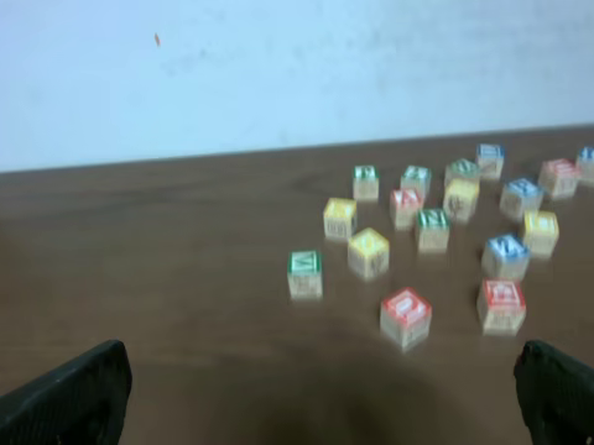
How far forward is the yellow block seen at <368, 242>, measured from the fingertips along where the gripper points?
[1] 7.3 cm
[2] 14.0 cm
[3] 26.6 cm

3

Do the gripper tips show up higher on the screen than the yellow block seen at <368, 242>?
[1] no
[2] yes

1

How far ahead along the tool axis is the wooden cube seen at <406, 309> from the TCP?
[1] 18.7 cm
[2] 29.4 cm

1

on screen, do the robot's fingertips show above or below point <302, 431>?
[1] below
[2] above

2

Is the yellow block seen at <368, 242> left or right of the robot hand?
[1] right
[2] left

1

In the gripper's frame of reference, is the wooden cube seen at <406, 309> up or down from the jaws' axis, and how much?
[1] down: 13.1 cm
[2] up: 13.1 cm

1

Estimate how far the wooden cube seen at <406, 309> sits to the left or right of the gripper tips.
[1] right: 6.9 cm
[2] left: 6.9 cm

1

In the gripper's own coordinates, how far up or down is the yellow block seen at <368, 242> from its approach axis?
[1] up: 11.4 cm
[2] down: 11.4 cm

2

